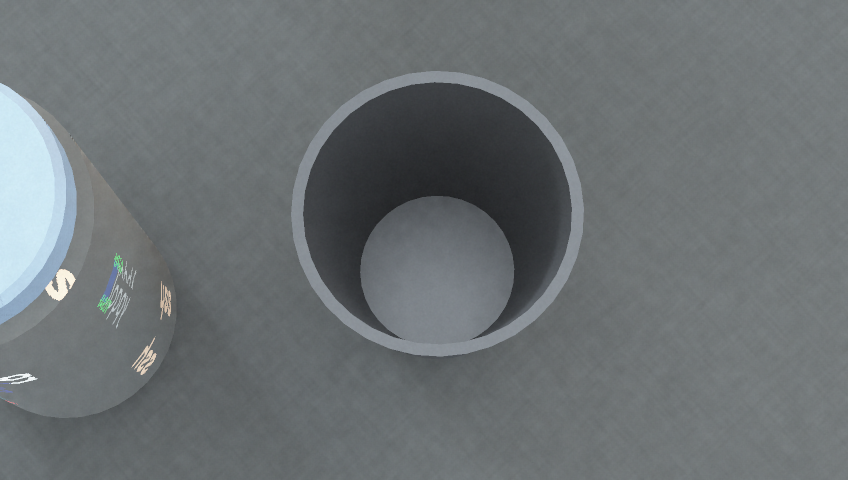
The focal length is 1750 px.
what is distance of the point at (131,282) to the camera
A rough figure will do. Answer in a sentence.
By my estimate, the point at (131,282) is 437 millimetres from the camera.

Say the depth of the cup seen at (437,213). A rough figure will do. Answer in a sentence.
From the lens, the cup seen at (437,213) is about 518 millimetres away.

Find the distance between the point at (455,258) and the camera. A rough figure will do. Answer in a sentence.
Looking through the camera, the point at (455,258) is about 515 millimetres away.

Is distance camera to the point at (359,306) smaller than 200 millimetres? Yes or no?
no

